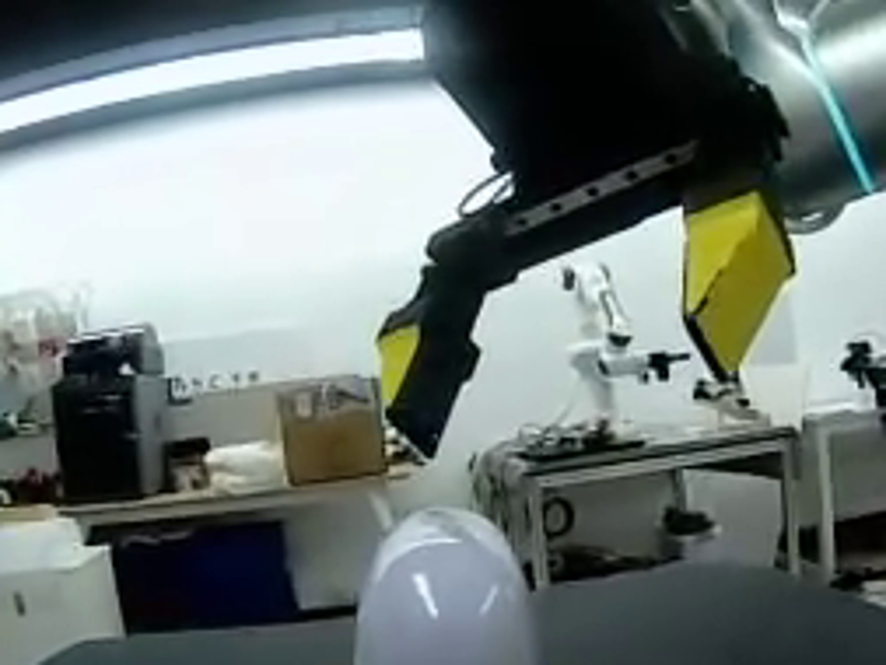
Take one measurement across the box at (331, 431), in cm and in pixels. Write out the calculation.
Actual span ≈ 34.2 cm
Edge pixels: (324, 378), (338, 479)
Apparent span = sqrt((338 - 324)^2 + (479 - 378)^2) = 102 px
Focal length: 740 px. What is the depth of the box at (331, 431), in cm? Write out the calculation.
Depth = focal length * actual span / apparent span = 740 * 34.2 / 102 = 248.1 cm
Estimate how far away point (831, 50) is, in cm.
31.8
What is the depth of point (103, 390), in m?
2.51
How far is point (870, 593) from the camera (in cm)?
259.9
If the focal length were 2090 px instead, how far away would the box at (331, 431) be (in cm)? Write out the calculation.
Depth = focal length * actual span / apparent span = 2090 * 34.2 / 102 = 700.8 cm
